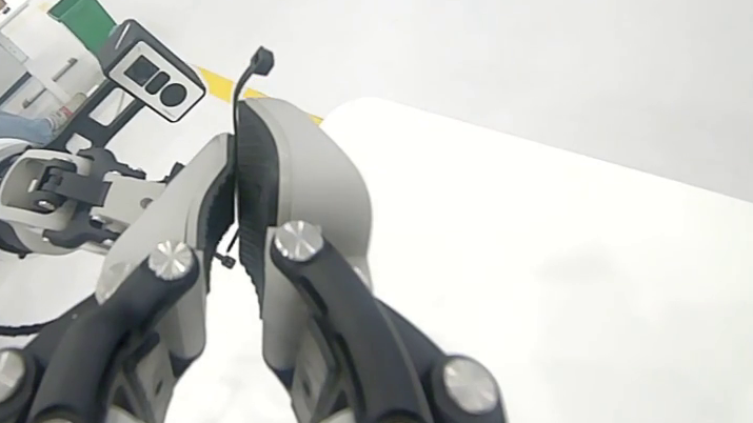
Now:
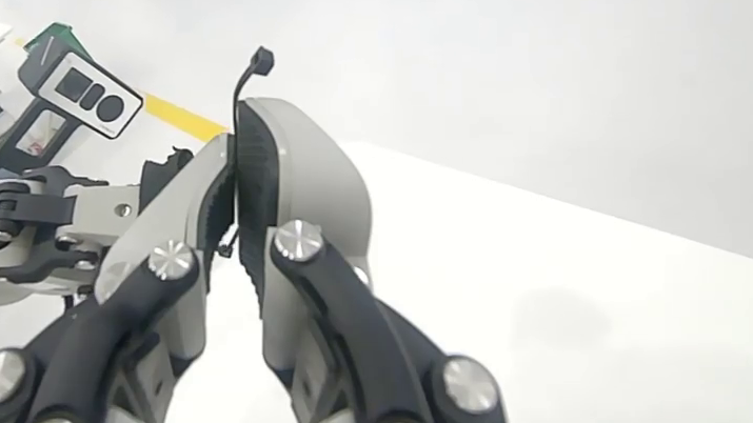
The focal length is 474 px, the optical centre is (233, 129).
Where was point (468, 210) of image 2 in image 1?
[477, 163]
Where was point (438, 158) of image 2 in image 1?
[463, 113]
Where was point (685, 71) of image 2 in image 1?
[732, 15]
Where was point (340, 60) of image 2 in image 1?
[363, 15]
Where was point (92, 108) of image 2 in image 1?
moved
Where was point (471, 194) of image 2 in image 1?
[481, 147]
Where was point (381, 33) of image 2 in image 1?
out of view
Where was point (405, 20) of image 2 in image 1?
out of view
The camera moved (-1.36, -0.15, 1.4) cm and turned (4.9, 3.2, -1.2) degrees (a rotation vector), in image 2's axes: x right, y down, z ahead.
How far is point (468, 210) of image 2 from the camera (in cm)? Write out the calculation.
In image 1: (477, 163)
Lens distortion: small
With the camera's turn undone = (477, 163) rotated by (-4.9, -3.2, 1.2) degrees = (446, 207)
Disparity in x = 446 − 468 = -22 px
Pixels from centre = 446 − 233 = 213 px
Depth = (focal length × move right − pixels from centre × move ahead) ÷ disparity = (474 × (-1.36) − 213 × 1.4) ÷ (-22) = (-644.64 − 298.2) ÷ (-22) = -942.84 ÷ (-22) = 42.9 cm
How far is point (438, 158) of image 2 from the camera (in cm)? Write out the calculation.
In image 1: (463, 113)
Lens distortion: small
With the camera's turn undone = (463, 113) rotated by (-4.9, -3.2, 1.2) degrees = (431, 158)
Disparity in x = 431 − 438 = -7 px, too small to triangulate
Depth by eye ≈ 137.4 cm
